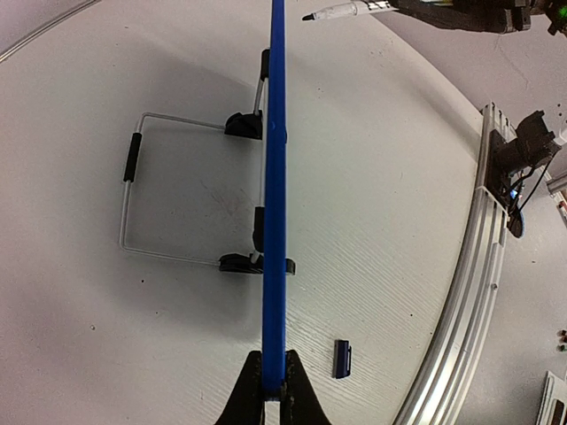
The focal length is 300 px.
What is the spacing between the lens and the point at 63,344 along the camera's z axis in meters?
0.211

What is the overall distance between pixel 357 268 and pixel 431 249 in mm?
134

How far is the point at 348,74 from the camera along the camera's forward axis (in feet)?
1.496

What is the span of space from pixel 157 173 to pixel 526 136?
0.601 metres

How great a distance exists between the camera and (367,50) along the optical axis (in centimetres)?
50.6

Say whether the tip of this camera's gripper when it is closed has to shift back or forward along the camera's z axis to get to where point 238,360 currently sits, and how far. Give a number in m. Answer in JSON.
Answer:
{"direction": "forward", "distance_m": 0.166}

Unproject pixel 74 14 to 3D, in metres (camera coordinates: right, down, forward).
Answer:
(-0.323, -0.309, 0.340)

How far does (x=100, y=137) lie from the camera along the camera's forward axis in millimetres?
292

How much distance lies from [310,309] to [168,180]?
19.9cm

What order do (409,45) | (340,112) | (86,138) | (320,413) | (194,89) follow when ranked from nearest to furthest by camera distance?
(320,413) < (86,138) < (194,89) < (340,112) < (409,45)

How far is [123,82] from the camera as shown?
325 mm

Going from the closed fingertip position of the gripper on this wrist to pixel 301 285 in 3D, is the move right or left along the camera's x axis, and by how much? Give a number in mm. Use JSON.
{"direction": "right", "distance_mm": 26}

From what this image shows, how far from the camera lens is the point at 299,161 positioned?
36.0 centimetres

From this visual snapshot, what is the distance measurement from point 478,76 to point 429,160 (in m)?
0.351

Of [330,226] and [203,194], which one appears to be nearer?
[203,194]

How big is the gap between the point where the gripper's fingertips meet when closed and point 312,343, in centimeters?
21.5

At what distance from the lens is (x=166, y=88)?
0.340m

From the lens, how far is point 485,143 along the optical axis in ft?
1.722

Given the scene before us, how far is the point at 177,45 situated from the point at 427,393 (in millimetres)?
570

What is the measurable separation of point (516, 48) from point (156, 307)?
80.7cm

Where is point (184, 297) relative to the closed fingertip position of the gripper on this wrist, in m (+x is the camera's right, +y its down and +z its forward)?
(-0.086, 0.033, 0.173)

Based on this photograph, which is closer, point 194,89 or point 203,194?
point 203,194

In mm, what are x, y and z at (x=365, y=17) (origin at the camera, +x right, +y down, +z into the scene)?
(202, -428, 567)

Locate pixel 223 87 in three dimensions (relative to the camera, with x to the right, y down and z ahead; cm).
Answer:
(-6.8, -15.5, 36.6)

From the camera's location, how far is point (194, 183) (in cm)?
30.9

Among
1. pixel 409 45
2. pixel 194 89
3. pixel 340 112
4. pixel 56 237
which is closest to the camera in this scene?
pixel 56 237
